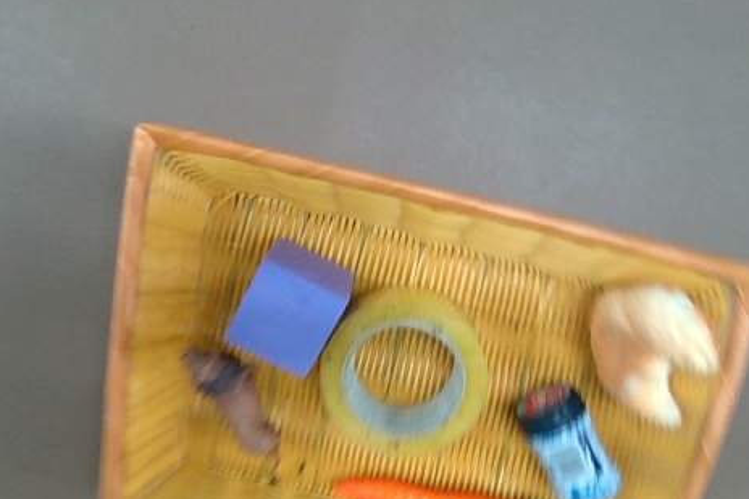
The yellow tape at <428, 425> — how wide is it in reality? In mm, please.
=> 111
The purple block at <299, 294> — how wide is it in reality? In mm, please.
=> 58
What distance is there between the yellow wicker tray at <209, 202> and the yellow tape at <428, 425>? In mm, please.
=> 215
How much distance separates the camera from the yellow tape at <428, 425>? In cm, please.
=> 43.4
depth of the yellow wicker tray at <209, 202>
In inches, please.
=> 16.8
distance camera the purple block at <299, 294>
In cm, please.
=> 38.7
